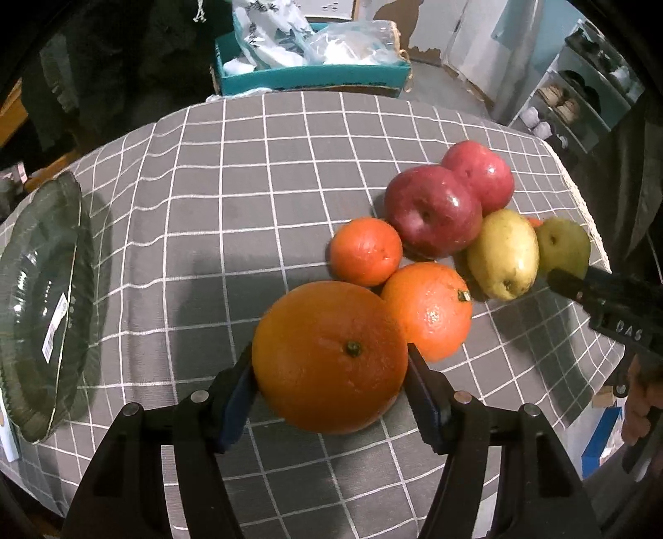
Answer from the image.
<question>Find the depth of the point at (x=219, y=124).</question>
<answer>7.7 inches</answer>
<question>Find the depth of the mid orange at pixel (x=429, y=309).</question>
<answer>4.9 inches</answer>
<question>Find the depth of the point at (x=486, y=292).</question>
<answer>6.7 inches</answer>
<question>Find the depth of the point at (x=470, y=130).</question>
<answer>9.9 inches</answer>
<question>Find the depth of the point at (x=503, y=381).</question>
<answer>6.3 inches</answer>
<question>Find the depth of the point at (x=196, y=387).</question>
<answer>4.9 inches</answer>
